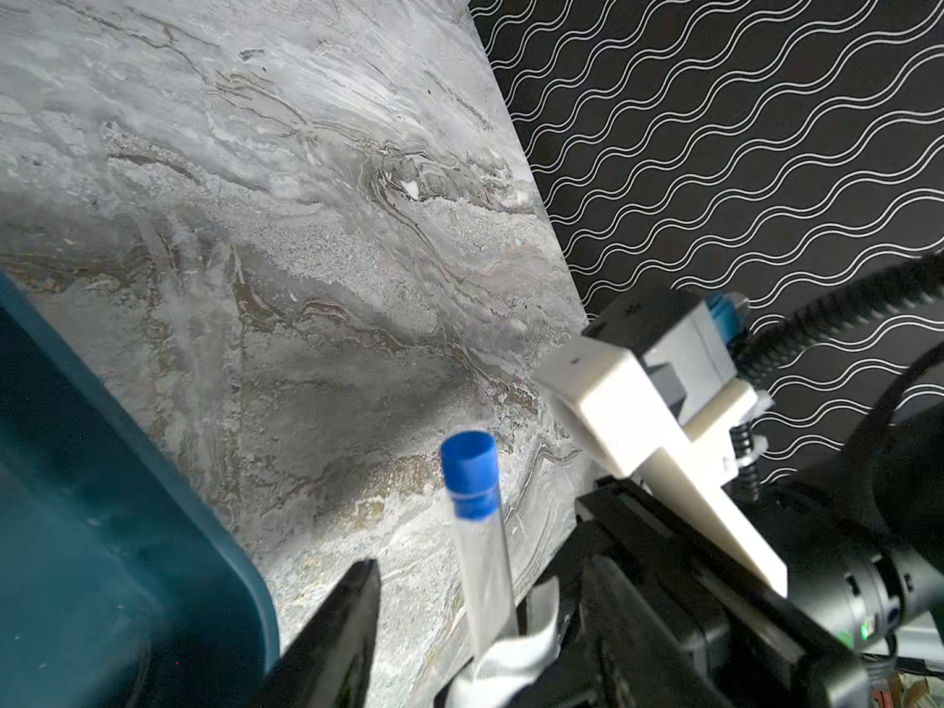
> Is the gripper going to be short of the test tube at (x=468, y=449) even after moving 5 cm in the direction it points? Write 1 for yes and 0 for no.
0
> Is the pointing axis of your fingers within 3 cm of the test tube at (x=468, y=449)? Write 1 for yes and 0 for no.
1
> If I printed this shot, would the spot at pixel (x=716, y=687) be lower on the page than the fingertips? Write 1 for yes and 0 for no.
1
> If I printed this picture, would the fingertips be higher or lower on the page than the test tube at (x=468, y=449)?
lower
